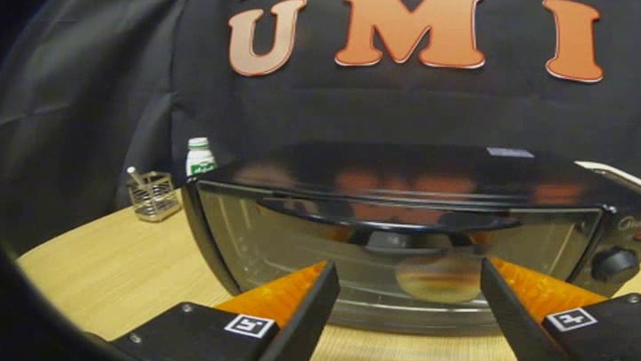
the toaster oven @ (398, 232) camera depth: 5.9 inches
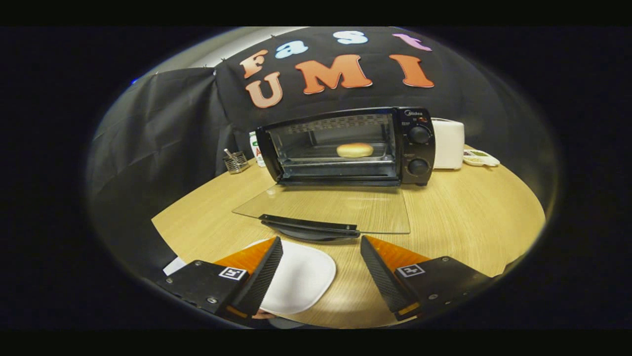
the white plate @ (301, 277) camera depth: 6.3 inches
